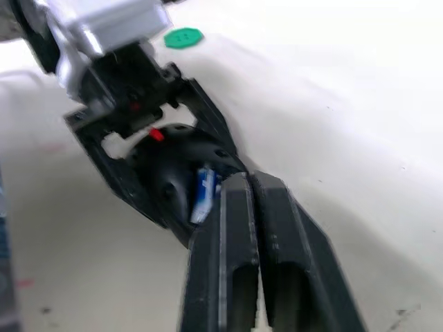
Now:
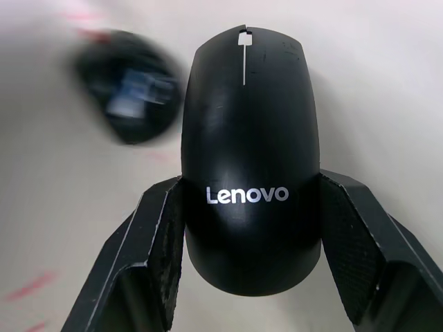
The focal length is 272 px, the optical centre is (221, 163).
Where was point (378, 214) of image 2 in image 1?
on the gripper
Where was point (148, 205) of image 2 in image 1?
on the gripper
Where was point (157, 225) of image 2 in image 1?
on the gripper
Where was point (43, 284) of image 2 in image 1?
out of view
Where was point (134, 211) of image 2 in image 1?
on the gripper
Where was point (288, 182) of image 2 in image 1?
moved
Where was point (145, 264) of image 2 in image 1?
on the gripper
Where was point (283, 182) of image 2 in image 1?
moved
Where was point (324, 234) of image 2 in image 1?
on the gripper
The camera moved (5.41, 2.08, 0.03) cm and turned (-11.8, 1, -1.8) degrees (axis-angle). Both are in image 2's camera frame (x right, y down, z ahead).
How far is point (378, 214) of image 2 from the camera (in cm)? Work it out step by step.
Match in image 1: it moves with the camera, so can't triangulate
Depth by eye ≈ 6.3 cm
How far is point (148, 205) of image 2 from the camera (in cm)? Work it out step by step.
Match in image 1: it moves with the camera, so can't triangulate
Depth by eye ≈ 6.9 cm
